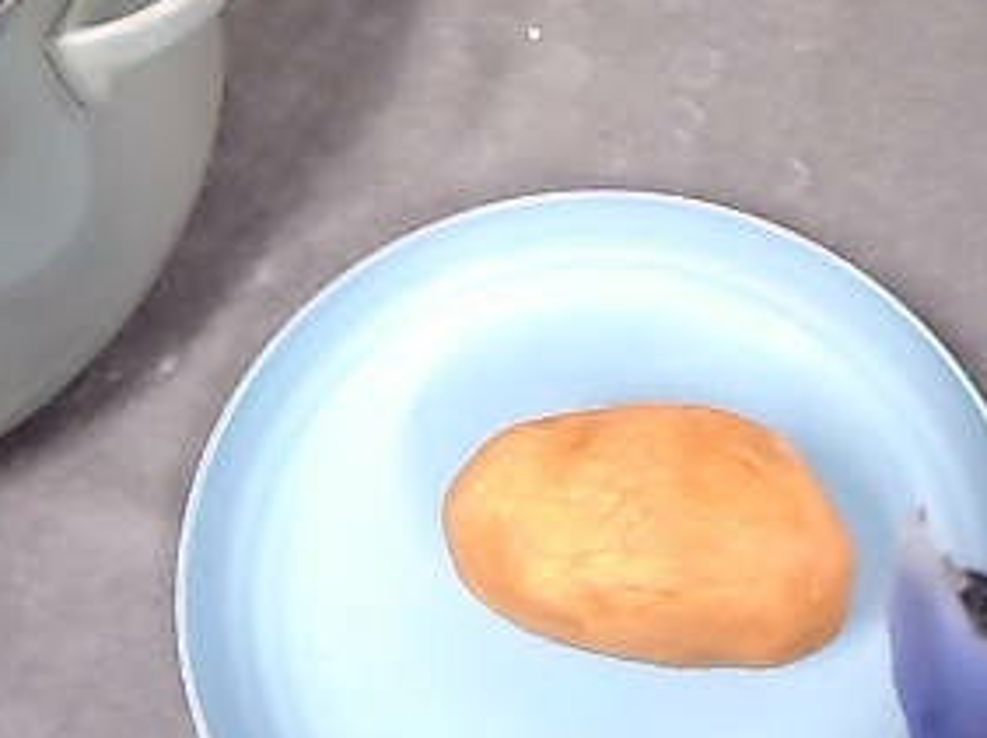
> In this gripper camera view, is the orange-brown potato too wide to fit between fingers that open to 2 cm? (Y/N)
Y
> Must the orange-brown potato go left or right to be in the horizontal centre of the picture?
Left
